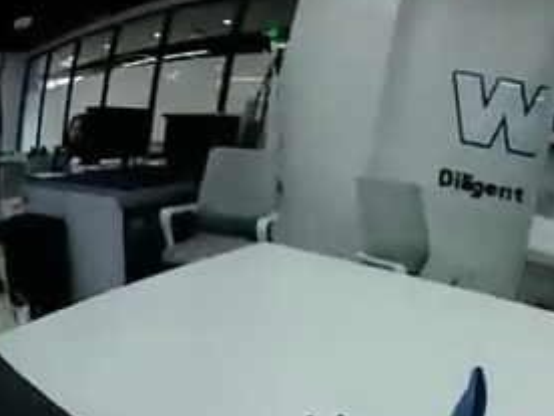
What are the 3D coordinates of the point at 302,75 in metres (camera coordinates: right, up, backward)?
(0.094, 0.706, -2.204)

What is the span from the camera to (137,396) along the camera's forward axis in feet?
1.378

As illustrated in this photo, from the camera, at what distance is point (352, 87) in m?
2.059

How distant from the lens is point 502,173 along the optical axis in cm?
166.8

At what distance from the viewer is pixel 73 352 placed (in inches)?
19.52

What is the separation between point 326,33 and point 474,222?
126.2 centimetres

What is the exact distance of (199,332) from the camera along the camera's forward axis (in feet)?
1.906

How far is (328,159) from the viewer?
2116 mm

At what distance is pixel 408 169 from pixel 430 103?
0.332 metres

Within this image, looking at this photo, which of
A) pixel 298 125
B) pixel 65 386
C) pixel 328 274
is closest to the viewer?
pixel 65 386

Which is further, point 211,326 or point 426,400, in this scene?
point 211,326

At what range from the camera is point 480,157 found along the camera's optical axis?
5.636 ft

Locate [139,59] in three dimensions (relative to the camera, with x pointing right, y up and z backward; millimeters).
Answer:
(-1366, 1399, -3684)

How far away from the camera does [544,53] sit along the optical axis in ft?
5.133

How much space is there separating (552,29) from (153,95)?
310.3cm

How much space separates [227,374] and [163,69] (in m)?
3.559

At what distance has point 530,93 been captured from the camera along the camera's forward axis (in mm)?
1603

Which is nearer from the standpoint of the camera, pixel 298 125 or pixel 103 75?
pixel 298 125

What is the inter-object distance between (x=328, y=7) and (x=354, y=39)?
27.8 centimetres

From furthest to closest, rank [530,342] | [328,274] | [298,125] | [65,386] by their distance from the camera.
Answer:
[298,125] → [328,274] → [530,342] → [65,386]

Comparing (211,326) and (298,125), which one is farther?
(298,125)

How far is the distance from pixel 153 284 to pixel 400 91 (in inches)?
61.22

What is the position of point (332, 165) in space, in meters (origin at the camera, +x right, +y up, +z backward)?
(0.267, 0.209, -2.106)
